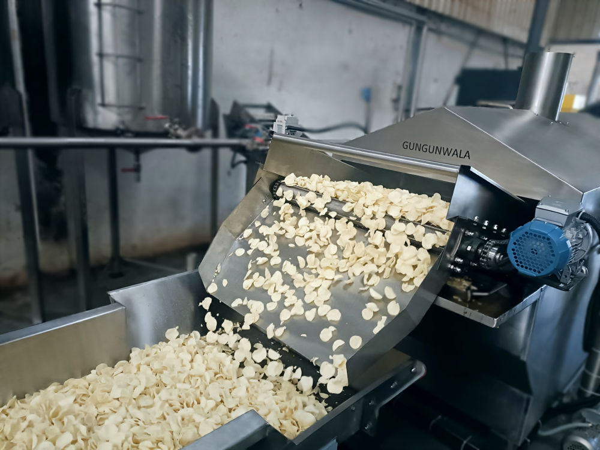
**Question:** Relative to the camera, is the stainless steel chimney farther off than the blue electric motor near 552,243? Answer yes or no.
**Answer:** Yes.

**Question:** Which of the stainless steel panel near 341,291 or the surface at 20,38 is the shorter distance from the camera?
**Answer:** The stainless steel panel near 341,291.

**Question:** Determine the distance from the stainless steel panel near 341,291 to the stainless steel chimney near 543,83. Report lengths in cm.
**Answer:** 131 cm.

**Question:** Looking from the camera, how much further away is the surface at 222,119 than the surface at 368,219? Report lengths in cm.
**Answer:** 160 cm.

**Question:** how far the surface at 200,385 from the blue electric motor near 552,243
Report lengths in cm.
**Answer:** 111 cm.

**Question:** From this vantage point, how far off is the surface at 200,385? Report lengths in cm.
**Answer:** 167 cm.

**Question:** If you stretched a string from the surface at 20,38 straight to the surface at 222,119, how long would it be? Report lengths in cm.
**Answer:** 116 cm.

